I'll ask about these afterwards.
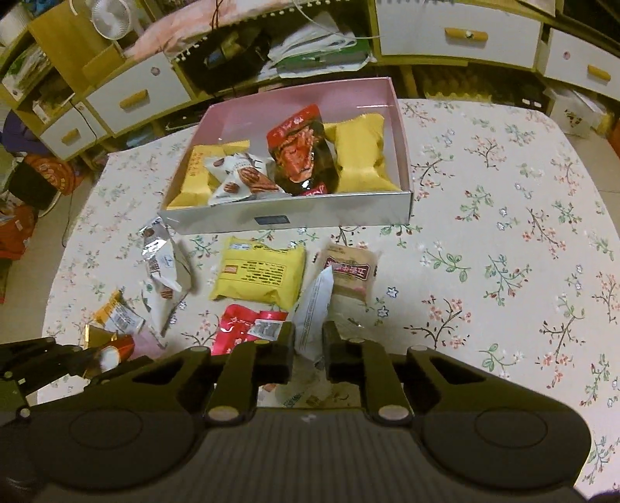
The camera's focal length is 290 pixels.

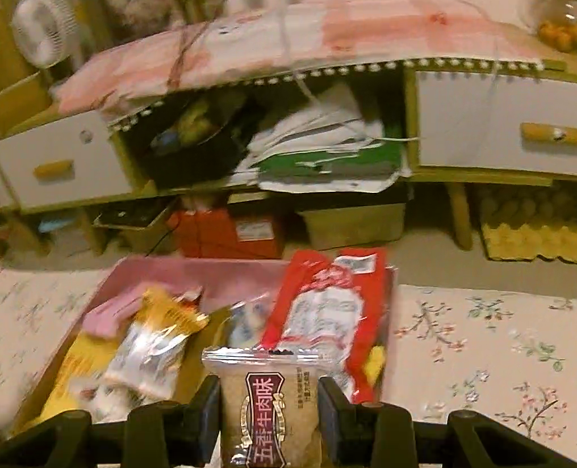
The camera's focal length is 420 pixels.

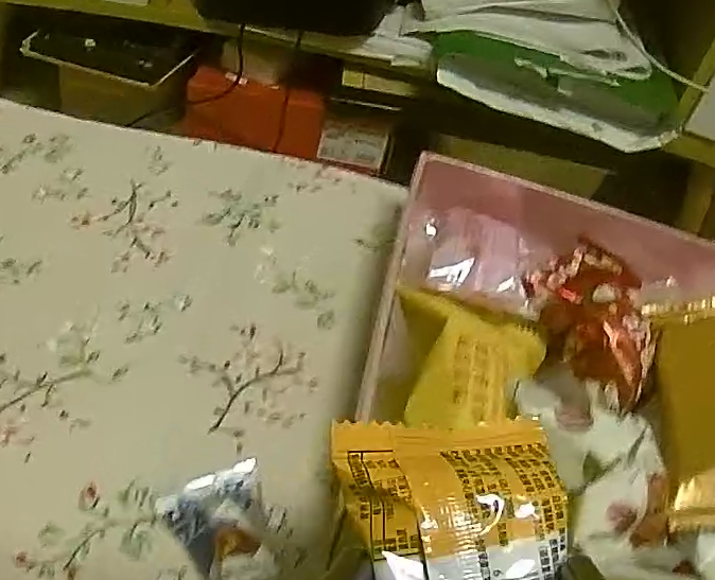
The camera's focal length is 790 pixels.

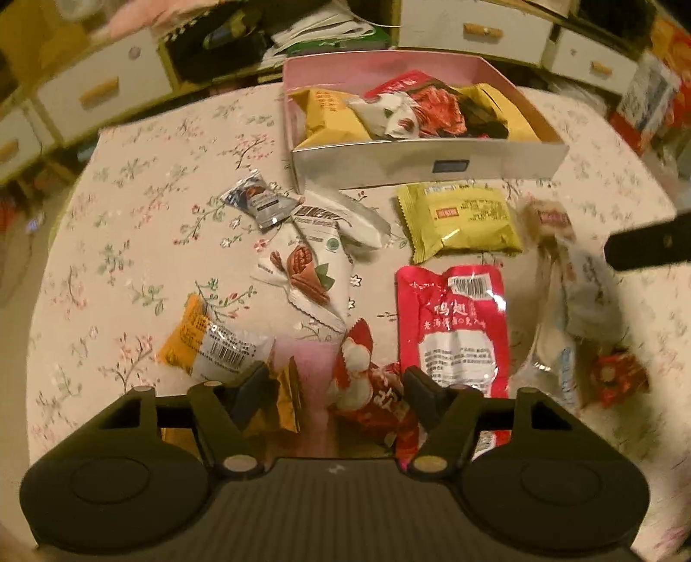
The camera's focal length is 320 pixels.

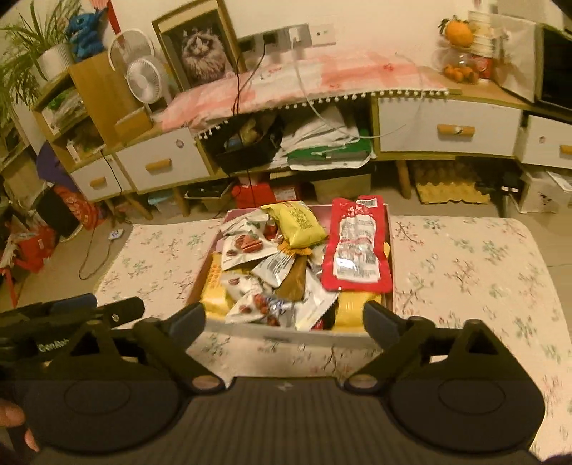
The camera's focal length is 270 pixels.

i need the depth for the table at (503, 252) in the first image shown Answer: 216 mm
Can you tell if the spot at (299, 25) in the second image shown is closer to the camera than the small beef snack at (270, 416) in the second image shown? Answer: no
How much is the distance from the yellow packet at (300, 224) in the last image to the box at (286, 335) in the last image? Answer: 130 mm
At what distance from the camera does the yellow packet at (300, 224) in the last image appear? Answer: 316 mm
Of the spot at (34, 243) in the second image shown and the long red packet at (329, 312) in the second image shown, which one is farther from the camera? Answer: the spot at (34, 243) in the second image shown
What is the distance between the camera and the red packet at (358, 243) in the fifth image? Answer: 297 mm
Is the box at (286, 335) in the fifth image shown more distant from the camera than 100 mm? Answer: yes
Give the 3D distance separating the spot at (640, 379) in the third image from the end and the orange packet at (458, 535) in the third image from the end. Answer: 197 mm
